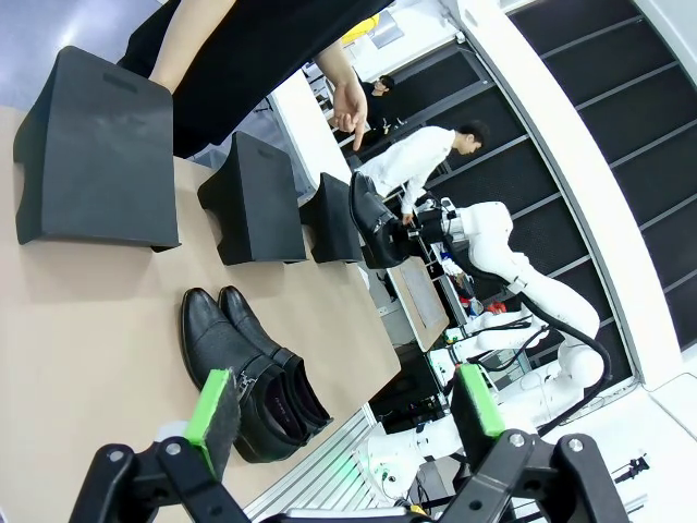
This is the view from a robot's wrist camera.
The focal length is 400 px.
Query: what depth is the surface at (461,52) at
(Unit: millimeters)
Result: Approximately 4649 millimeters.
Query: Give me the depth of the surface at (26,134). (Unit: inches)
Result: Approximately 13.4 inches.
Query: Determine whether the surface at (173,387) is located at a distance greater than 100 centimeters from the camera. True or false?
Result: False.
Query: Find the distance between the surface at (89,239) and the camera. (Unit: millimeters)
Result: Approximately 384 millimeters.
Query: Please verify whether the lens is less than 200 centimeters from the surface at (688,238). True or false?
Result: False.
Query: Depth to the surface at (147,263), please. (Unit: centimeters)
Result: Approximately 51.4 centimeters.
